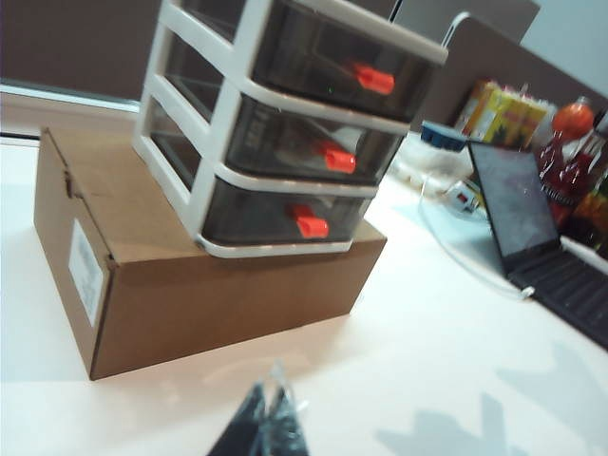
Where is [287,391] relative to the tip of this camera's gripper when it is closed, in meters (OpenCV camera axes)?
(-0.009, 0.081, 0.220)

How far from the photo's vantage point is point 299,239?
0.31 m

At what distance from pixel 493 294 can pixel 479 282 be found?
2.5cm

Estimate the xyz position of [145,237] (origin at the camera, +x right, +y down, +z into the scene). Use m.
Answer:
(-0.099, 0.005, 0.258)

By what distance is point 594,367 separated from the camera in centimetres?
51.3

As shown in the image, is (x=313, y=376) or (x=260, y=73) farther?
(x=313, y=376)

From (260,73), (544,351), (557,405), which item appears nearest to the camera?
(260,73)

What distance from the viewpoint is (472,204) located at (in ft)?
2.83

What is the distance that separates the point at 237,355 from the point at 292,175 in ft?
0.49

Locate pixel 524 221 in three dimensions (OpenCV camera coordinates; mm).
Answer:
(365, -13, 743)

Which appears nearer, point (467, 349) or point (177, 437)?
point (177, 437)

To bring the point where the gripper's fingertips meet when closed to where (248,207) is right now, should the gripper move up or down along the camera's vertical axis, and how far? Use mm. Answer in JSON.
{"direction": "up", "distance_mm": 51}

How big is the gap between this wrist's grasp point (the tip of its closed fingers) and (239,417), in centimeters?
17.9

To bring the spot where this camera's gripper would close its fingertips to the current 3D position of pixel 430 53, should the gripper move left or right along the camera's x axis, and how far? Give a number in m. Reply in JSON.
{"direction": "right", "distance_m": 0.084}

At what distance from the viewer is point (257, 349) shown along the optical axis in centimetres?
34.1

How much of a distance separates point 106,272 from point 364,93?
181 millimetres

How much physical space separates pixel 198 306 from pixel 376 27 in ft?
0.67

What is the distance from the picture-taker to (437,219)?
777 mm

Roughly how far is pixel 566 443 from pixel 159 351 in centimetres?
35.3

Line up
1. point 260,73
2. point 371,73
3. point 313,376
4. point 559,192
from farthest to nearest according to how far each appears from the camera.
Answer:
point 559,192 → point 313,376 → point 371,73 → point 260,73

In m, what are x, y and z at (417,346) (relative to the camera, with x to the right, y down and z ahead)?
(0.103, 0.115, 0.423)

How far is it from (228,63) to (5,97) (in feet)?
1.48

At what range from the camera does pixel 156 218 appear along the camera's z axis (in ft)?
0.92

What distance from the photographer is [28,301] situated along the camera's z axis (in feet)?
0.98

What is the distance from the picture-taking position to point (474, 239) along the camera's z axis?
0.76m

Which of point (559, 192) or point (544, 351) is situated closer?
point (544, 351)

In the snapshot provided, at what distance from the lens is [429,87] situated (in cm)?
29.5
